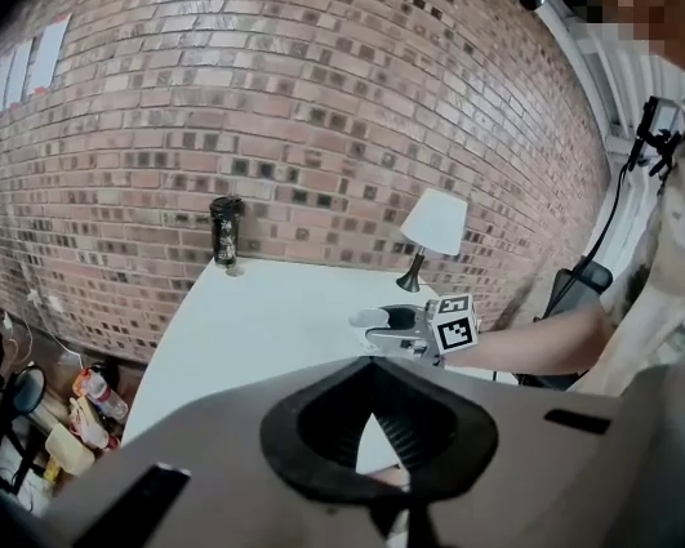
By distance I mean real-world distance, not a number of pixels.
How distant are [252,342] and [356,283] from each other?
1.317 feet

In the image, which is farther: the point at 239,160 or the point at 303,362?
the point at 239,160

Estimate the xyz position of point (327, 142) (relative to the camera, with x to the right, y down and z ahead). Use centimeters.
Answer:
(-5.5, -39.6, 52.1)

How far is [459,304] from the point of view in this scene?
288 millimetres

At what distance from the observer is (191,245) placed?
0.589 meters

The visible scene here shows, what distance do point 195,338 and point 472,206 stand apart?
41.78 inches

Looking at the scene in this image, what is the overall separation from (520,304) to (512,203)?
1.195 metres

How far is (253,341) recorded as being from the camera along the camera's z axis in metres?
0.379

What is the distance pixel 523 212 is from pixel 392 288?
960 mm

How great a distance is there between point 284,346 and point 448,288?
2.988 feet

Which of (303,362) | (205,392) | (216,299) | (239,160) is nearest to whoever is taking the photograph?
(205,392)

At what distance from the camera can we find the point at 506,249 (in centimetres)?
93.7

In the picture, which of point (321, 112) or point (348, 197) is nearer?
point (321, 112)

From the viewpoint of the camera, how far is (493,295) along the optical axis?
1.146m

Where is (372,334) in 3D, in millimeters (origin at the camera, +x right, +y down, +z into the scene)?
(53, 111, 344)

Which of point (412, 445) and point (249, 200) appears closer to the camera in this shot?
point (412, 445)

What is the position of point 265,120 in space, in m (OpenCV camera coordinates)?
(-0.233, -0.431, 0.456)

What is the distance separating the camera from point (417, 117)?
513 mm

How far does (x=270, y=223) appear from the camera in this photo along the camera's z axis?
2.019ft

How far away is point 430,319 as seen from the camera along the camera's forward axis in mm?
309

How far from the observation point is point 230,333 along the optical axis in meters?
0.377

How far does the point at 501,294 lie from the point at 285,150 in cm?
159.1

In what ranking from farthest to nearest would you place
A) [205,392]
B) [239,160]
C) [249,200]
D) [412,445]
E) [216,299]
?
1. [249,200]
2. [239,160]
3. [216,299]
4. [205,392]
5. [412,445]
